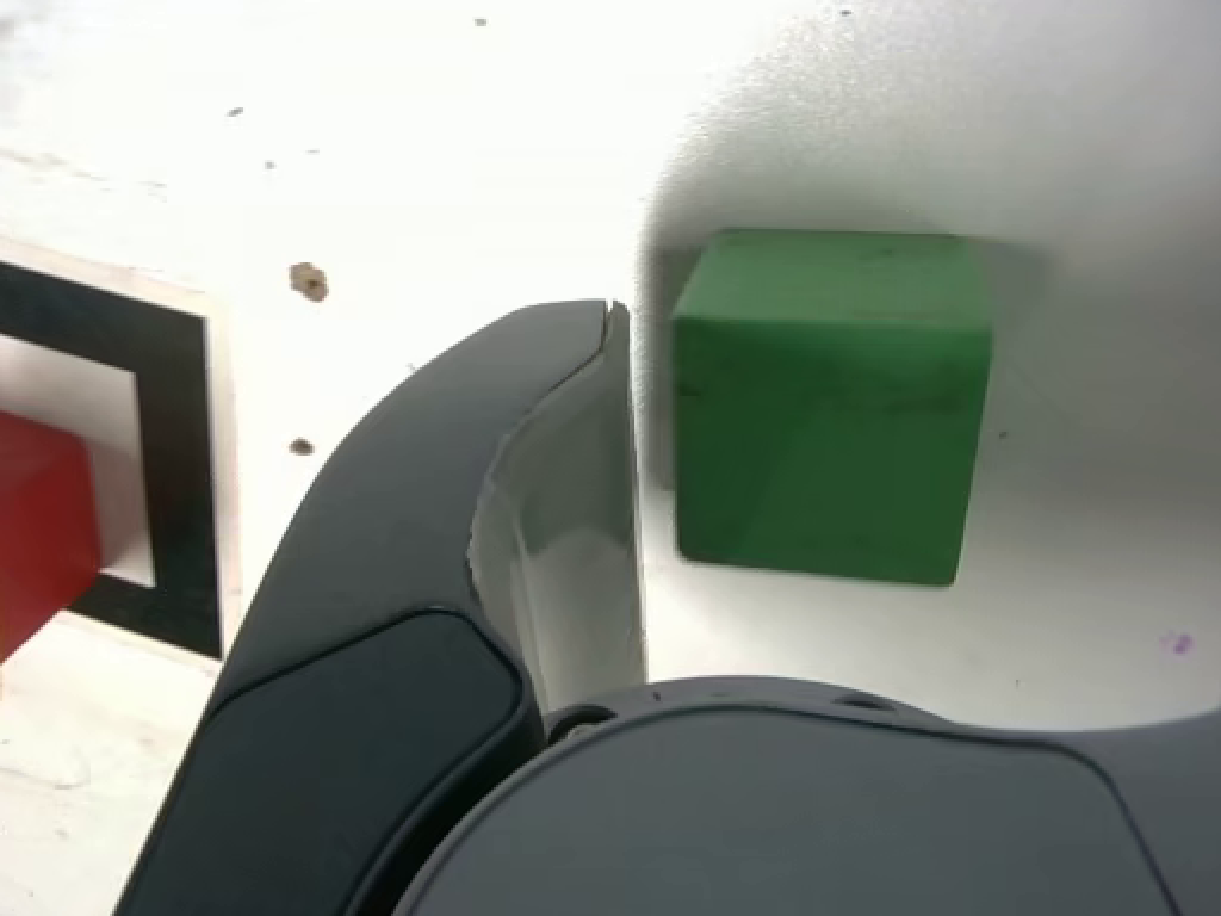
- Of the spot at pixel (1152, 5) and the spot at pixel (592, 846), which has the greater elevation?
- The spot at pixel (592, 846)
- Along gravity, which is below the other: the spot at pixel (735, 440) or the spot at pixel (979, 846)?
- The spot at pixel (735, 440)
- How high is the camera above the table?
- 149 mm
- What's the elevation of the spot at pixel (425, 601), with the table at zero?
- 95 mm
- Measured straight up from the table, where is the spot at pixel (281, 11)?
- 0 mm
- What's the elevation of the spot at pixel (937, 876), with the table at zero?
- 113 mm
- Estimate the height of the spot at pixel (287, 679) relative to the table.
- 104 mm
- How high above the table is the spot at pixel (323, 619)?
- 98 mm
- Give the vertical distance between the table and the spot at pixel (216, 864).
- 118 mm
